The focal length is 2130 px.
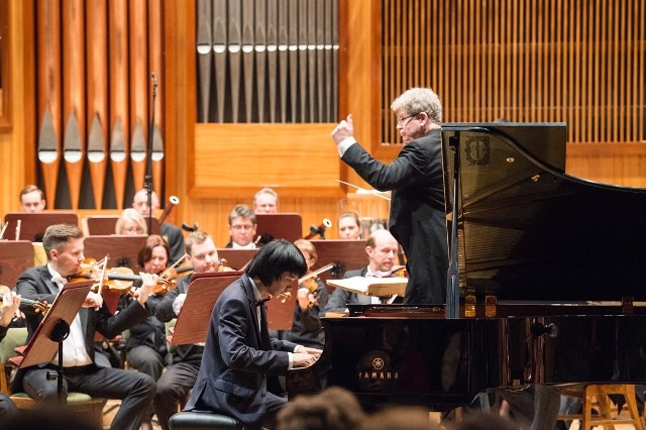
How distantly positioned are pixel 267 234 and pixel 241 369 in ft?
20.3

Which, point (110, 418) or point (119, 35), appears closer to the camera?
point (110, 418)

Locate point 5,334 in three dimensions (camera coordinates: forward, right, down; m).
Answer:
(9.65, -1.44, 0.54)

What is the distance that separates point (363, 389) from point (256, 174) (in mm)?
10943

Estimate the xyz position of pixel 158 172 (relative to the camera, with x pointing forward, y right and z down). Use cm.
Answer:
(1783, -138, -36)

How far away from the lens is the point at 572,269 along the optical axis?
805 centimetres

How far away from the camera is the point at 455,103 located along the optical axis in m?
17.7

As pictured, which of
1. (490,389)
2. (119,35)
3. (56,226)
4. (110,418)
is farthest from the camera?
(119,35)

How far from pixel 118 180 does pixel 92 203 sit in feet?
1.28

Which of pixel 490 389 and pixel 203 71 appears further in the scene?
pixel 203 71

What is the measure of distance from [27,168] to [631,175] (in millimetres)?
5007

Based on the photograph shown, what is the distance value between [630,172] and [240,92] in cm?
334

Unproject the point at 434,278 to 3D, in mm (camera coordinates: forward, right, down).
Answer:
(8539, 448, 253)

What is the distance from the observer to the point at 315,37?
17.7 meters

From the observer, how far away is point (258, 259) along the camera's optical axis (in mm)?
7910

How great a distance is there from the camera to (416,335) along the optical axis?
6.97 meters

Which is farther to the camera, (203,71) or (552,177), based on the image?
(203,71)

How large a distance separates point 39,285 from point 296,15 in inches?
312

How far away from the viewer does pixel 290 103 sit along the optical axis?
17906 mm

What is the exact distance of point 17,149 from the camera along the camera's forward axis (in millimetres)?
17687

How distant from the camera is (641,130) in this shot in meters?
17.6

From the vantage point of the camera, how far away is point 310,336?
38.1 feet

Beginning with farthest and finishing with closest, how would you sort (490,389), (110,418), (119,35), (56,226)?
1. (119,35)
2. (110,418)
3. (56,226)
4. (490,389)
